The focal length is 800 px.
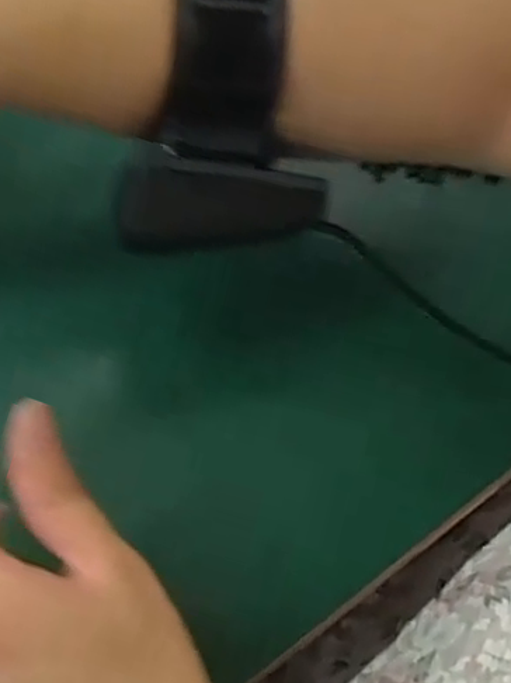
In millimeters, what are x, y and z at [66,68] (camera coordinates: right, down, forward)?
(-59, -82, 253)

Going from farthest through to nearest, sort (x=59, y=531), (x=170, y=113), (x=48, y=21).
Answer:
(x=170, y=113)
(x=48, y=21)
(x=59, y=531)

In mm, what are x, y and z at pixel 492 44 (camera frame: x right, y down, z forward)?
(71, -89, 267)

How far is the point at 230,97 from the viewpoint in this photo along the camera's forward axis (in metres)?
0.27

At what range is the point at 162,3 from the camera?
0.826 ft

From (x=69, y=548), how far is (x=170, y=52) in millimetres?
154

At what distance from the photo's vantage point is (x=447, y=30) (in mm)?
263

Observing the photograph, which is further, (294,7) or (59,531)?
(294,7)

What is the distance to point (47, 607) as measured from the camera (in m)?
0.20

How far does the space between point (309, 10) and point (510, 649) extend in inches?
9.80

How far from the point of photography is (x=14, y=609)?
7.56 inches

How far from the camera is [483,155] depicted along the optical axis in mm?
293

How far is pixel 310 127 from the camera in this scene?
0.926 feet

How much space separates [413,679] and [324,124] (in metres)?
0.23

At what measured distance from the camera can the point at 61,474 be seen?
8.74 inches

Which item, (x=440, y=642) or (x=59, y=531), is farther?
(x=440, y=642)

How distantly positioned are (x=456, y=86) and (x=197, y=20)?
84mm

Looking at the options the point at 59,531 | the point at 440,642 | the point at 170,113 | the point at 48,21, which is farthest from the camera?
the point at 440,642

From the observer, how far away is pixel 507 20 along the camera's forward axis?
0.27 m

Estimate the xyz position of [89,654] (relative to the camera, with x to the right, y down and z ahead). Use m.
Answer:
(-0.043, 0.080, 0.195)

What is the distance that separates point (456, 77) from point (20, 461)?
17.9 cm

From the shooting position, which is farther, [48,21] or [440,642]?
[440,642]

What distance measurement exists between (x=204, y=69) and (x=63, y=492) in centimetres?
14.0
